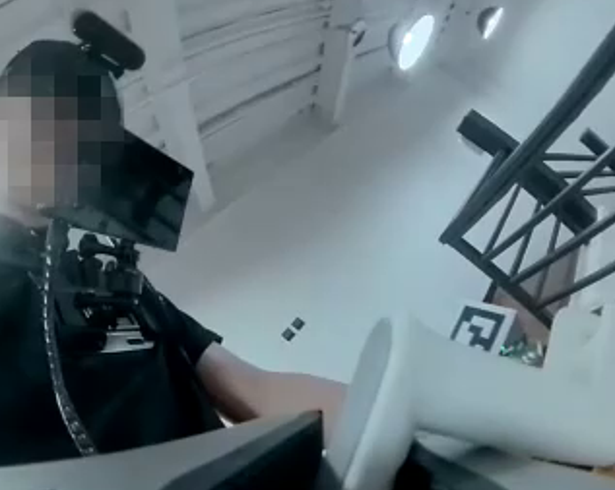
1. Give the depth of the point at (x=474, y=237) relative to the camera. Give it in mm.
2826 mm
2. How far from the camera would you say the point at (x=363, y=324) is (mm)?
2440 mm
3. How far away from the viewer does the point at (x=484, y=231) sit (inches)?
113.0 in
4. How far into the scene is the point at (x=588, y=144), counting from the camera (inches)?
85.0 in
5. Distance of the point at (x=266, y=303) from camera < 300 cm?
yes
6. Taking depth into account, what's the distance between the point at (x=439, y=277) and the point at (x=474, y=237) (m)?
0.638 m
